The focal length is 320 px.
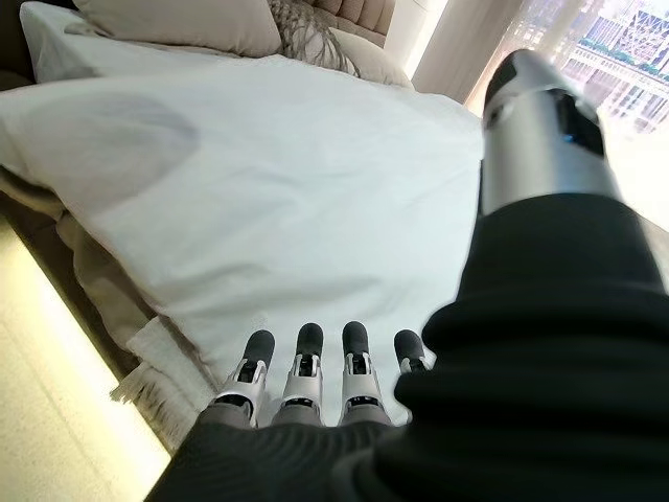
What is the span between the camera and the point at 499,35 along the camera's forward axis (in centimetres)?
256.4

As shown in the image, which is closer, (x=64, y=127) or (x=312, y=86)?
(x=64, y=127)

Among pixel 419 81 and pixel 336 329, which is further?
pixel 419 81

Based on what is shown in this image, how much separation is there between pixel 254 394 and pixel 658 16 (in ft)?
10.78

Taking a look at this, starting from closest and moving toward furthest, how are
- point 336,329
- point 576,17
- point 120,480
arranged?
point 336,329 → point 120,480 → point 576,17

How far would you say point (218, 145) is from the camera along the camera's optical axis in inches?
15.90

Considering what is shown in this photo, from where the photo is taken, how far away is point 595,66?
2324 mm

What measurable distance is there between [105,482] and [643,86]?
10.970 feet

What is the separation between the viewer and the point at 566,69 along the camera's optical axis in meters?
2.45

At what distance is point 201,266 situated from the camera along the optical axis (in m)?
0.34

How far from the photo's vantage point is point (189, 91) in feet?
1.51

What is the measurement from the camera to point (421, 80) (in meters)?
2.95

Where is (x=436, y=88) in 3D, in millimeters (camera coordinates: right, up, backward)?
(951, 1548, -2962)

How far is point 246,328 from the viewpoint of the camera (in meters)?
0.32

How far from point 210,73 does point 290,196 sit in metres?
0.29

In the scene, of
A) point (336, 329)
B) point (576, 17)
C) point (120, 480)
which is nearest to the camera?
point (336, 329)

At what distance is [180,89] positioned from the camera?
45.9cm

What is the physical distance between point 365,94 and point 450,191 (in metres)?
0.34

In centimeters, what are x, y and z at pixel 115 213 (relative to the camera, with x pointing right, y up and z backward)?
(-23.1, 4.5, -34.1)

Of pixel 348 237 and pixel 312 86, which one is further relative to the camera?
pixel 312 86

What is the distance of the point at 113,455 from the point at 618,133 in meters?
3.34

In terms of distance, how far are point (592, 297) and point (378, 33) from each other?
2427mm

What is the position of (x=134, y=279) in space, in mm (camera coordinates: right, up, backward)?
(-219, -26, -354)
